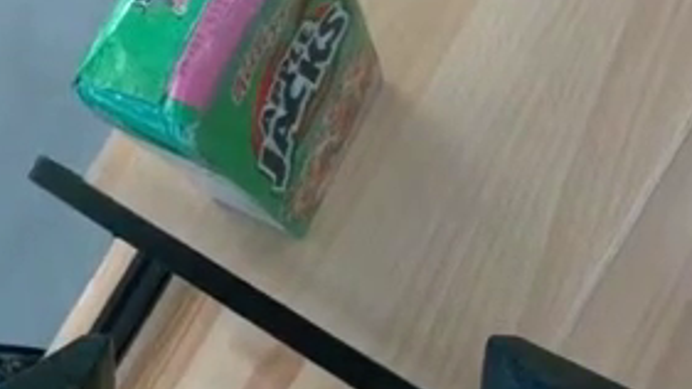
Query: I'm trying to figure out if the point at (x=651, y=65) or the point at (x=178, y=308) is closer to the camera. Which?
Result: the point at (x=651, y=65)
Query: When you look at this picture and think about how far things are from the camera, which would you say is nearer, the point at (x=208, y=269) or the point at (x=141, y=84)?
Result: the point at (x=141, y=84)
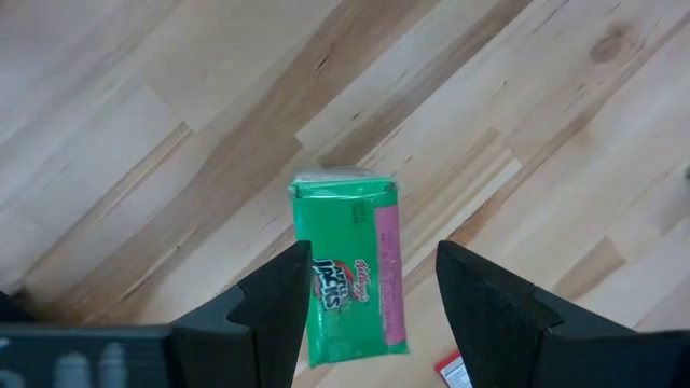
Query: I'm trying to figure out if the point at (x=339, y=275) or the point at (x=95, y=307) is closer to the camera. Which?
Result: the point at (x=339, y=275)
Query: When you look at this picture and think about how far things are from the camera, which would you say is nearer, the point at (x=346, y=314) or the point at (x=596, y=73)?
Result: the point at (x=346, y=314)
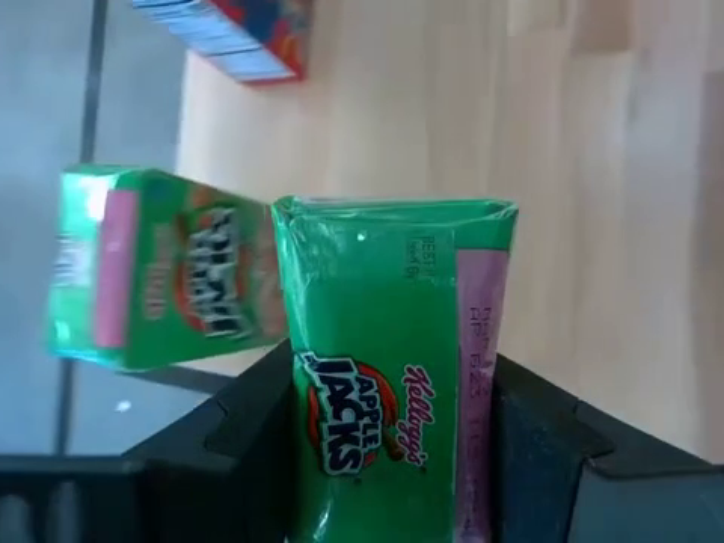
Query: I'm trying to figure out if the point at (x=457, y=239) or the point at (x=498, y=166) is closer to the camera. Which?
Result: the point at (x=457, y=239)
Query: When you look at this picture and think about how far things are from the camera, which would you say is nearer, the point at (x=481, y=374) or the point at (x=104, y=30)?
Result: the point at (x=481, y=374)
